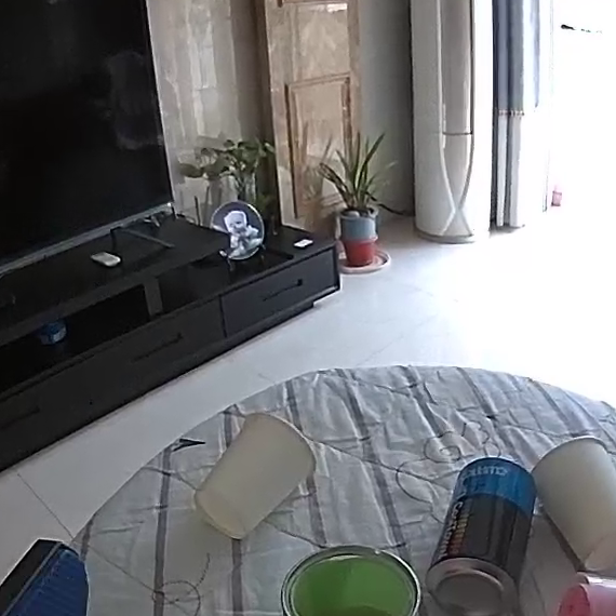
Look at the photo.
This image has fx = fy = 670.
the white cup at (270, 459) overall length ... 10.3 centimetres
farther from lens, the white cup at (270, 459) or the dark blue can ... the white cup
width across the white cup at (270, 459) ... 6.2 centimetres
